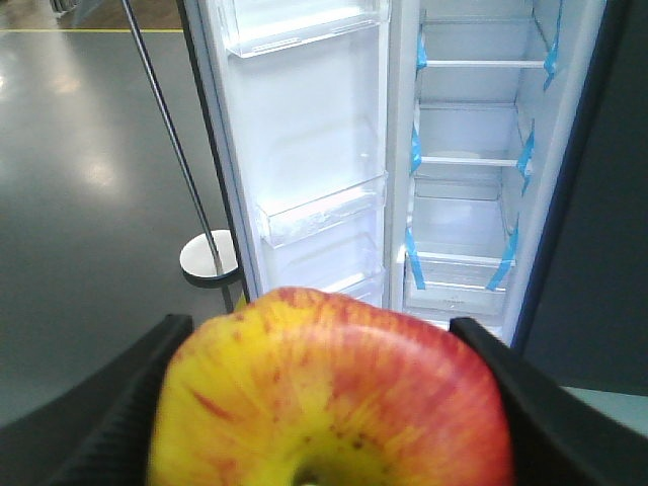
camera proximity point 106,420 vs point 48,143:
point 106,420
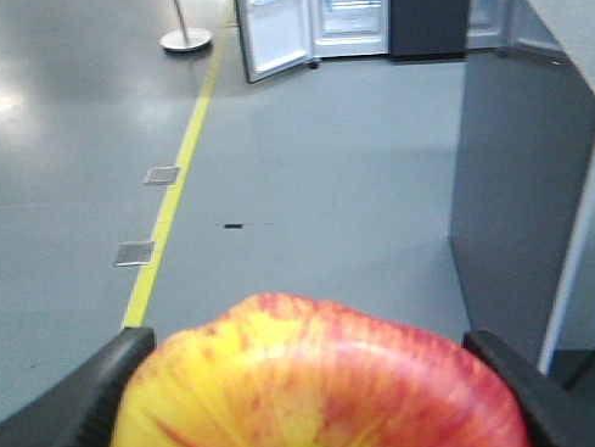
camera proximity point 116,101 vs point 383,294:
point 383,294
